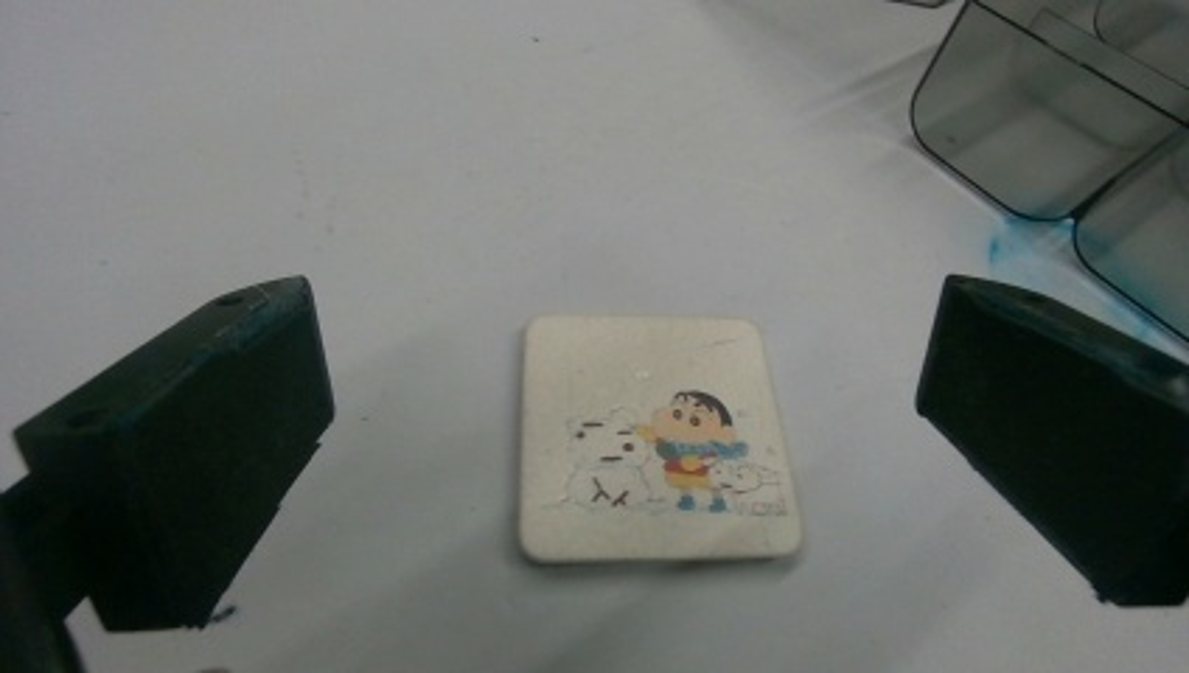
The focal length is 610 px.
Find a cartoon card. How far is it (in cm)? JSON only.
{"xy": [654, 461], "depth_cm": 13.4}
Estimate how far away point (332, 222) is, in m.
0.166
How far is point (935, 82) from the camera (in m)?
0.186
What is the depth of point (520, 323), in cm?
15.3
